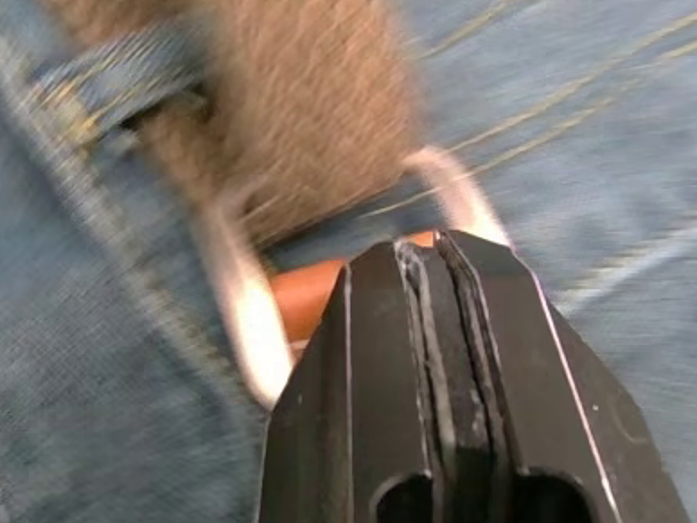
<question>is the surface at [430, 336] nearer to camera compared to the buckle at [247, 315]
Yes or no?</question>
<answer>yes</answer>
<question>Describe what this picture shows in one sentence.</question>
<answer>A black gripper reaches toward a shiny pinkish metal buckle with an orange part, next to a brown strap on blue denim with yellowish stitching.</answer>
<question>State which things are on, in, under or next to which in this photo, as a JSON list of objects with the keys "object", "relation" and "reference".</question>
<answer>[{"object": "brown strap", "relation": "on", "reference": "blue denim"}, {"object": "metal buckle", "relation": "next to", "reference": "brown strap"}, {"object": "brown strap", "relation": "under", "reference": "denim loop"}]</answer>
